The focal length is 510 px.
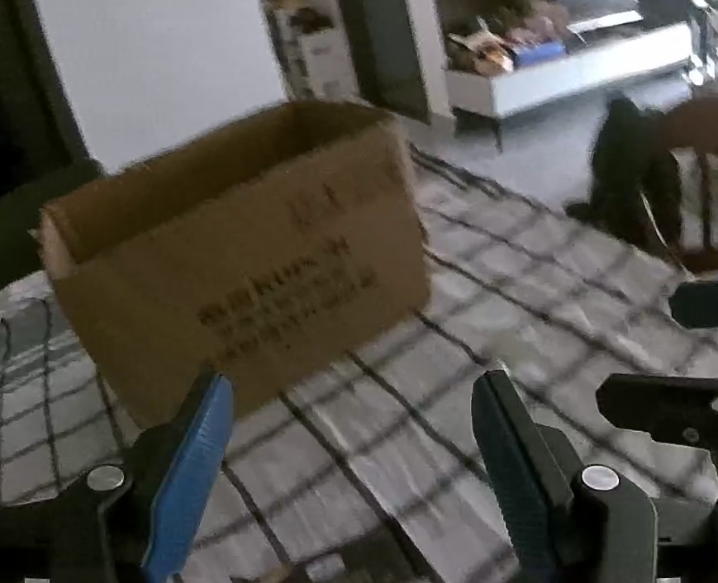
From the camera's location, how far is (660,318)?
31.4cm

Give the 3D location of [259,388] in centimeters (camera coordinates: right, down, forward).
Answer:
(-6.6, 6.5, 33.1)

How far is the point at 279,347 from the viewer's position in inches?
12.80

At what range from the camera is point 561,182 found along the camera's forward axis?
1.98 metres

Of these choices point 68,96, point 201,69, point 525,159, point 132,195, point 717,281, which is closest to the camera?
point 717,281

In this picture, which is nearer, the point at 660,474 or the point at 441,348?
the point at 660,474

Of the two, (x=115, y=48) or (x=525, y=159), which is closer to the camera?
(x=115, y=48)

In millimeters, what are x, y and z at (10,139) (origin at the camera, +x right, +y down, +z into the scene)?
(-1093, -452, 1267)

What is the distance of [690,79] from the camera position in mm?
2789

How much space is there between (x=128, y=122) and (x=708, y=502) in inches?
57.19

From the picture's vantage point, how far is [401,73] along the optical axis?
3042mm

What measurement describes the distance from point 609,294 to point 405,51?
2921 mm

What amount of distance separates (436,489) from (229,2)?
4.567 feet

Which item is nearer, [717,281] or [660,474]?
[717,281]

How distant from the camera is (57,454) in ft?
1.09

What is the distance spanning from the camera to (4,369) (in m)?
0.44

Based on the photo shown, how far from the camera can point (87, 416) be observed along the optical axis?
0.36 metres

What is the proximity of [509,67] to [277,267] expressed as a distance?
88.01 inches

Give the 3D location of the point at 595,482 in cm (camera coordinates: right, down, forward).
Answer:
(4.0, 3.3, 7.5)

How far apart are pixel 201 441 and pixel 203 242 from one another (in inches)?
7.24

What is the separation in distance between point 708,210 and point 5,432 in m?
0.77

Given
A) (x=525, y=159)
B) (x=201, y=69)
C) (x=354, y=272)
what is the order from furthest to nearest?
(x=525, y=159)
(x=201, y=69)
(x=354, y=272)

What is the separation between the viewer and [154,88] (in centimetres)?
124.5
